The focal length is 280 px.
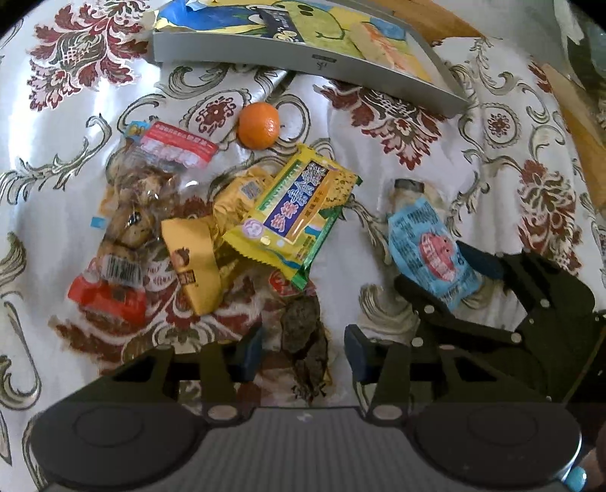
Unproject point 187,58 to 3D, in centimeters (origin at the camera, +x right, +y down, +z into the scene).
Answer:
(-11.3, -19.5, 19.9)

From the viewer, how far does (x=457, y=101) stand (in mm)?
251

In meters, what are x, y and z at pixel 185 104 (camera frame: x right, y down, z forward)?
(-0.109, -0.144, 0.209)

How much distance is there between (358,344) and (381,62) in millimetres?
296

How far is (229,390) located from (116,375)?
38 millimetres

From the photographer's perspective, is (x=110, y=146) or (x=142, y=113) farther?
(x=142, y=113)

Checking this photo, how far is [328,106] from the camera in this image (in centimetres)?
23.1

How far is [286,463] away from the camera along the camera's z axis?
44 mm

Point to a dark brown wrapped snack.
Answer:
(303, 341)

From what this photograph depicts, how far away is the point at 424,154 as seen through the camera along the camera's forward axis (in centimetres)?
24.1

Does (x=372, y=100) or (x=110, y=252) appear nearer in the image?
(x=110, y=252)

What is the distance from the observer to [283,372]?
150 millimetres

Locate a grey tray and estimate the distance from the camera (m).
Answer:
(303, 57), 0.210 m

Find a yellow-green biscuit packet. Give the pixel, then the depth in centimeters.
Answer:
(294,223), 17.7 centimeters

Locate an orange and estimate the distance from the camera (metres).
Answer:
(258, 125), 0.182 metres

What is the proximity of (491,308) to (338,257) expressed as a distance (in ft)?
0.466

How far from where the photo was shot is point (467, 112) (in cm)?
27.5

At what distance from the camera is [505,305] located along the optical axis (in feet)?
0.646

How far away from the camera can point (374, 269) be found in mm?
208

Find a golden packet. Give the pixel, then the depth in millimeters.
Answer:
(193, 269), 161 millimeters

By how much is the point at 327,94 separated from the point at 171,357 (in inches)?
9.93

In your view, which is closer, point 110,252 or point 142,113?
point 110,252
